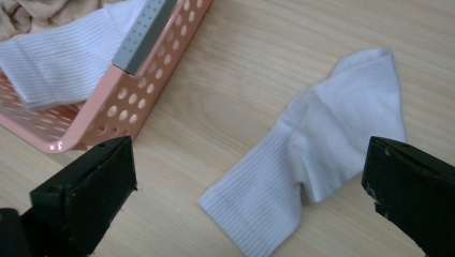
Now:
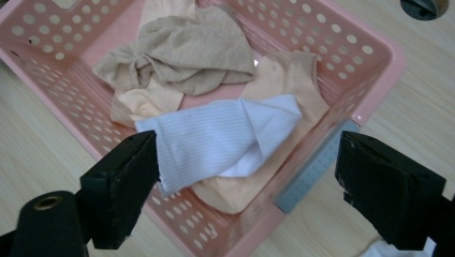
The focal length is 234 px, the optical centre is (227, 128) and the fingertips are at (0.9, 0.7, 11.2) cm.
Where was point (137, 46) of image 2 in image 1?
out of view
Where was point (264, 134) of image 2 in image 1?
[128, 27]
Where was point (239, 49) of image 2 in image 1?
out of view
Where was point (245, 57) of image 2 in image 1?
out of view
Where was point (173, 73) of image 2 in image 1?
[44, 6]
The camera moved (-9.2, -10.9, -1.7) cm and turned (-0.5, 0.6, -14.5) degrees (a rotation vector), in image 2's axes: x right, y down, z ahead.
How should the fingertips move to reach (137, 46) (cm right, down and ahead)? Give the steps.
In image 1: out of view, so can't triangulate
Estimated depth ≈ 27.0 cm
Right of the camera = (x - centre x) × depth / focal length = (137 - 227) × 27.0 / 234 = -10.4 cm
Down from the camera = (y - centre y) × depth / focal length = (46 - 128) × 27.0 / 234 = -9.5 cm
Offset = (right, down, depth) - fingertips = (-10.4, -9.5, 27.0) - (0.9, 0.7, 11.2) = (-11.3, -10.2, 15.8) cm
Would closing now pinch that exact spot? no
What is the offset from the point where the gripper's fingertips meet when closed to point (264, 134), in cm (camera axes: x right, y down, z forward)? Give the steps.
In image 1: (128, 27)
Lens distortion: small
Corrected for the turn = (128, 27) rotated by (0.5, -0.6, 14.5) degrees = (154, 2)
Parallax in y = 2 - 134 = -132 px
Pixels from centre = 2 - 128 = -126 px
Depth = (focal length × move down - pixels from centre × move ahead) / parallax = (234 × (-10.9) - (-126) × (-1.7)) / (-132) = (-2550.6 - 214.2) / (-132) = -2764.8 / (-132) = 20.9 cm
Right of the camera = (x - centre x) × depth / focal length = (264 - 227) × 20.9 / 234 = 3.3 cm
Down from the camera = (y - centre y) × depth / focal length = (134 - 128) × 20.9 / 234 = 0.5 cm
Offset = (right, down, depth) - fingertips = (3.3, 0.5, 20.9) - (0.9, 0.7, 11.2) = (2.4, -0.2, 9.7) cm
Would closing now pinch that exact spot? no
